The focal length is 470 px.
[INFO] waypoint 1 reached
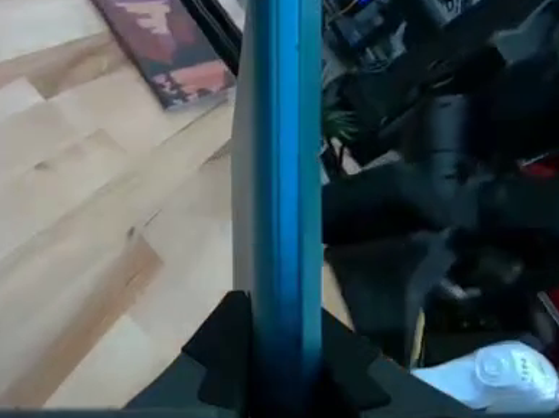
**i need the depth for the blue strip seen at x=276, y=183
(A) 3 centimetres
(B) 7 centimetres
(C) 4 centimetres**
(B) 7 centimetres

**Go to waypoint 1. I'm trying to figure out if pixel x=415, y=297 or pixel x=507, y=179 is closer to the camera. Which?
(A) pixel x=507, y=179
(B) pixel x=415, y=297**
(B) pixel x=415, y=297

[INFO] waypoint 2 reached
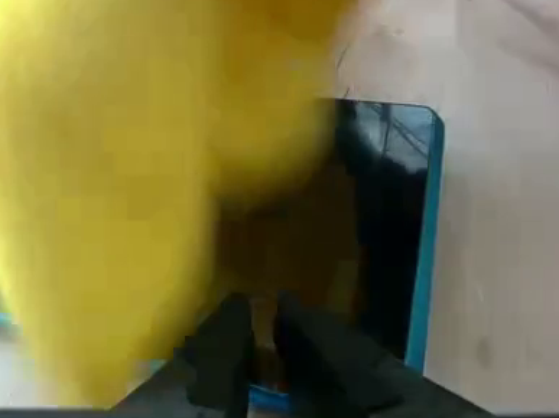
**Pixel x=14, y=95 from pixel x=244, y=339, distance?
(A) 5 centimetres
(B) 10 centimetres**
(A) 5 centimetres

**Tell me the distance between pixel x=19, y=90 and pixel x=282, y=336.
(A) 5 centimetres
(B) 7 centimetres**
(B) 7 centimetres

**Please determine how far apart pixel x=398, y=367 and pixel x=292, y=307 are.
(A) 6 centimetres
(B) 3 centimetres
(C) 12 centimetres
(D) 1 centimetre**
(B) 3 centimetres

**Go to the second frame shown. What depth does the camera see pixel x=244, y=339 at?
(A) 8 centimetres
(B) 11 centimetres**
(A) 8 centimetres

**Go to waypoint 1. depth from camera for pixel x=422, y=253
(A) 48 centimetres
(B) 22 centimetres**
(B) 22 centimetres

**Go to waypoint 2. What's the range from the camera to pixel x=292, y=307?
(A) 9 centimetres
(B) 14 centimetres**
(A) 9 centimetres

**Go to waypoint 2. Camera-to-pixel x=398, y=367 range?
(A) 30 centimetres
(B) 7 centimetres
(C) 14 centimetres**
(B) 7 centimetres

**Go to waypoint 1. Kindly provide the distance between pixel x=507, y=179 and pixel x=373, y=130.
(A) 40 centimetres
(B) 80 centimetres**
(A) 40 centimetres

